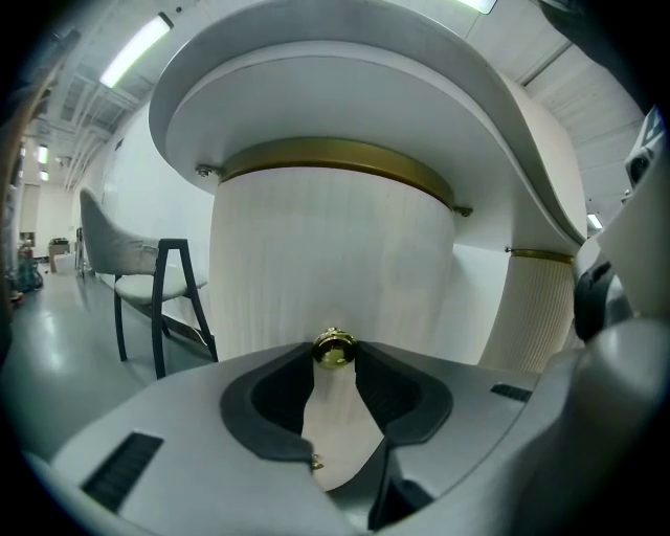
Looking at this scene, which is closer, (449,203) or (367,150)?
(367,150)

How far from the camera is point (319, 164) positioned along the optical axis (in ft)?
0.329

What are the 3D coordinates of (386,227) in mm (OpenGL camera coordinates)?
(37, 26, -106)

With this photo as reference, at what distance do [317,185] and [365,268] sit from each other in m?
0.065

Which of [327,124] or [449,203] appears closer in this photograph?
[327,124]

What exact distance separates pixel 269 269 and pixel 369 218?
7.8 cm

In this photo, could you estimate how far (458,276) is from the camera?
0.550 meters

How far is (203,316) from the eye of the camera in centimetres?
60.3

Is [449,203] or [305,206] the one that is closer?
[305,206]

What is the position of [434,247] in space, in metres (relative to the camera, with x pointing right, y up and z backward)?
(0.084, 0.015, -0.119)

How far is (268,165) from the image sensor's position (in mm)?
104

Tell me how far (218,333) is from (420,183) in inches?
8.96

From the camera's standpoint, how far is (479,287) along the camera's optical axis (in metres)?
0.546

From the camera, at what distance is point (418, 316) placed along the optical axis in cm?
12.1

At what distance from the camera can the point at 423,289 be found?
0.392ft

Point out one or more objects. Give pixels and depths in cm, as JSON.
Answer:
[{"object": "drawer", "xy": [336, 262], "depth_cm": 10.5}]

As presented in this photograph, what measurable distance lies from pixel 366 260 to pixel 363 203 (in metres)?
0.039

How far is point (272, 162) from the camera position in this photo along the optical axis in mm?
103
